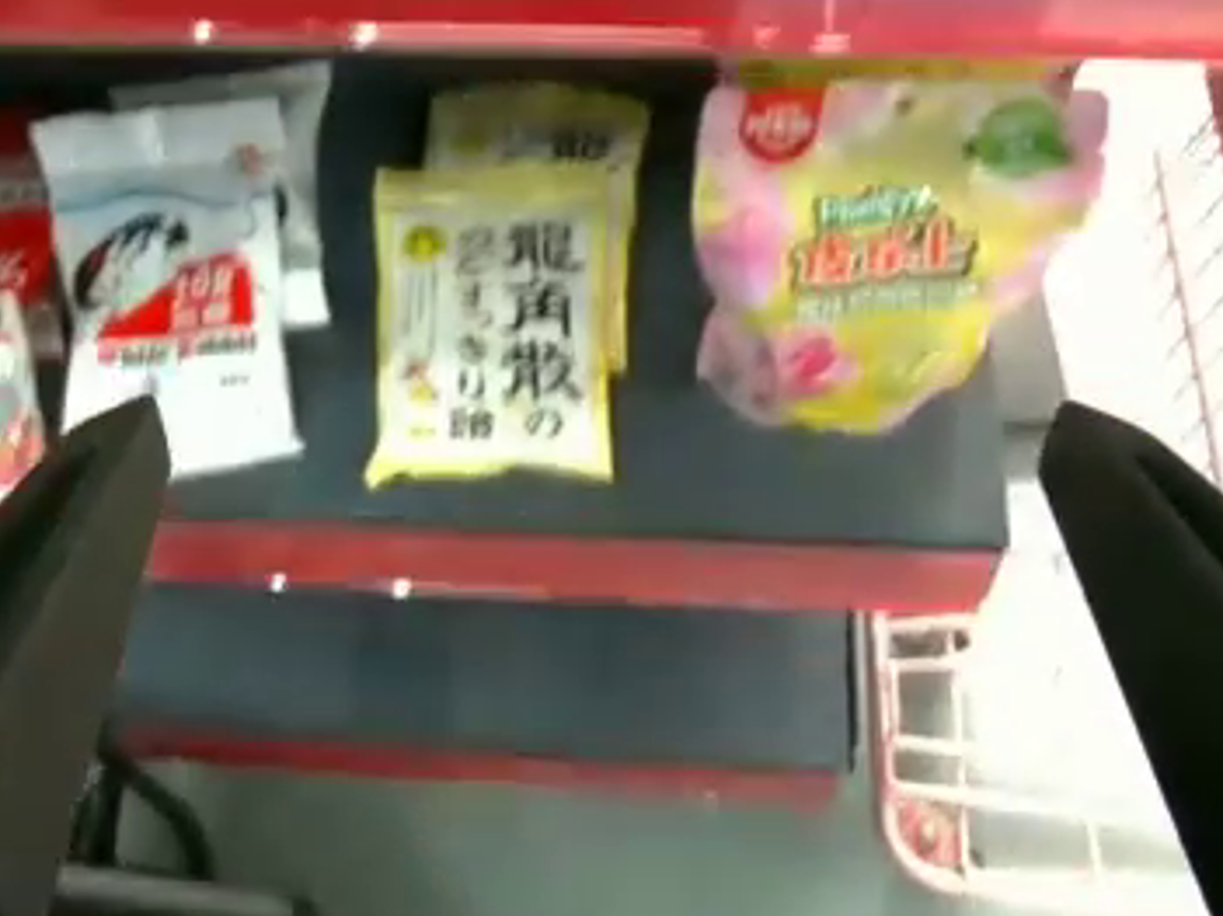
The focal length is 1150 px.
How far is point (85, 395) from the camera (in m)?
0.619
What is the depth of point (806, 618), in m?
0.991
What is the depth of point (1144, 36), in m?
0.238
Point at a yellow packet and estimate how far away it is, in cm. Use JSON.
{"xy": [493, 322], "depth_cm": 63.1}
